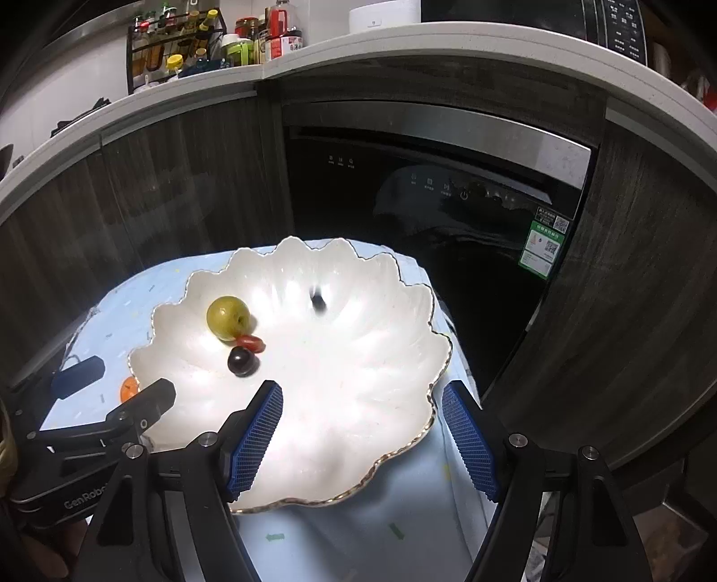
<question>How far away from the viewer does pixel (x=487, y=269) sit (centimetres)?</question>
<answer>I'd say 35.5 centimeters.</answer>
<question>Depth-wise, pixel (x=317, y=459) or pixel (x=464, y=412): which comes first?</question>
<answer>That's pixel (x=464, y=412).</answer>
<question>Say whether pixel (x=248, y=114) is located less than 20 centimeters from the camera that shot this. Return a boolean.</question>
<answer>false</answer>
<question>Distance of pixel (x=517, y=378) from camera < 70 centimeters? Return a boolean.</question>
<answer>true</answer>
